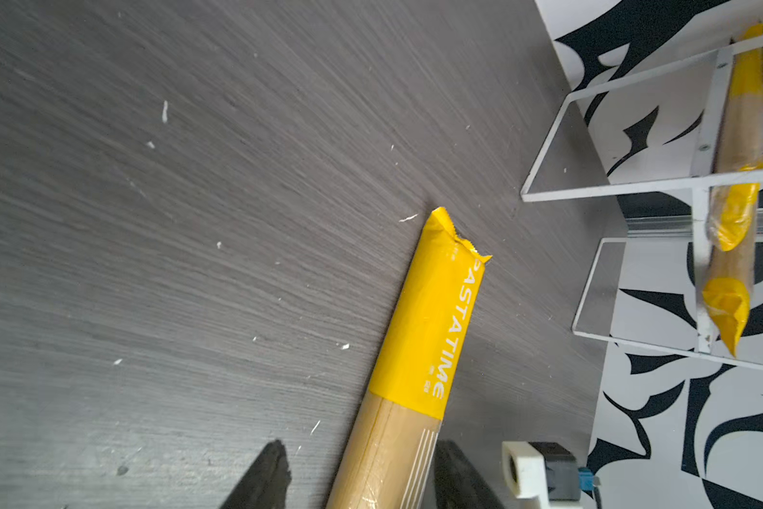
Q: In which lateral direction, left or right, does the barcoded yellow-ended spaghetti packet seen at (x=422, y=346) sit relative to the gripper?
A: Right.
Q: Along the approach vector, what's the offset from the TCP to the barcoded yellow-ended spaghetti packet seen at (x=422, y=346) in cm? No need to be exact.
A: About 15 cm, forward only.
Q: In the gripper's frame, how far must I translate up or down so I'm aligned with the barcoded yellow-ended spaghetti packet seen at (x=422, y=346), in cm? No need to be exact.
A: Move the gripper 8 cm down.
